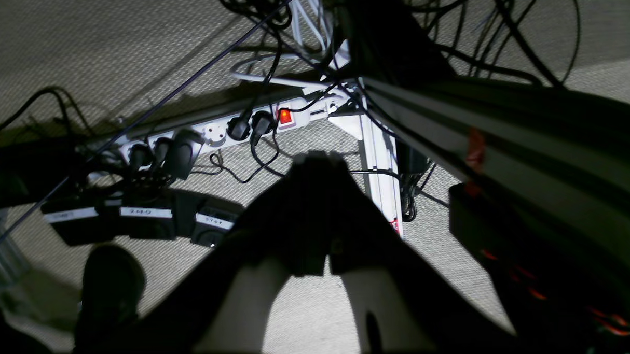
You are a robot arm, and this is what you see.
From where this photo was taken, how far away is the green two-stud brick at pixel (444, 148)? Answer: I can't tell, because I don't see any green two-stud brick.
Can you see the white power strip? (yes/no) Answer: yes
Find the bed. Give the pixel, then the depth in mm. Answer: I can't answer that: there isn't a bed in the photo.
